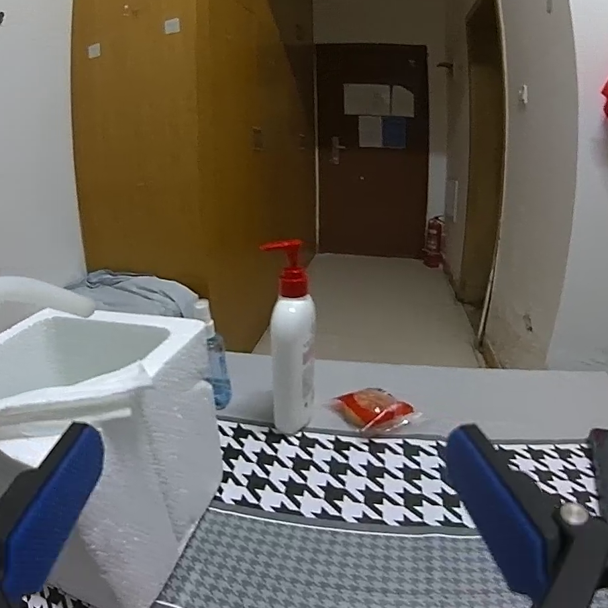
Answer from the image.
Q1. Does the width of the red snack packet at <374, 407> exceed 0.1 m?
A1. no

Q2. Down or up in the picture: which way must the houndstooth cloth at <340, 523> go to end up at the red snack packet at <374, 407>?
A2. up

